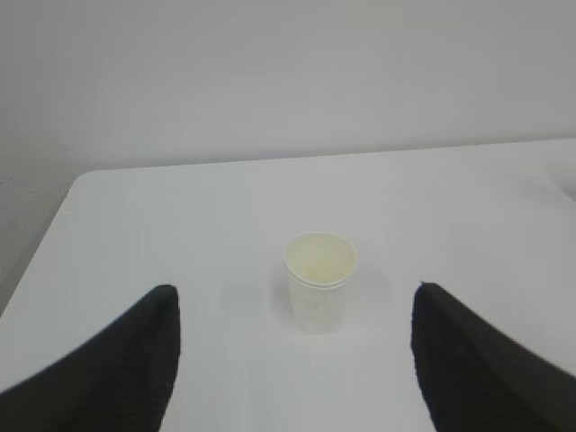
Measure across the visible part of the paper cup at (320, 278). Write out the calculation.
Physical span ≈ 10.4 cm
Endpoints: (320, 232), (320, 333)
Span in the image = 333 − 232 = 101 px
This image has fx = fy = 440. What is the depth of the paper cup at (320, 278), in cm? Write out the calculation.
Depth = focal length × physical span ÷ span in the image = 440 × 10.4 ÷ 101 = 45.3 cm
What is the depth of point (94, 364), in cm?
8.0
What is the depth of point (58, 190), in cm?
77.0
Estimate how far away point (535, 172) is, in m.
0.71
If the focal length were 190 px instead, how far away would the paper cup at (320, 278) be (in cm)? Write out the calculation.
Depth = focal length × physical span ÷ span in the image = 190 × 10.4 ÷ 101 = 19.6 cm
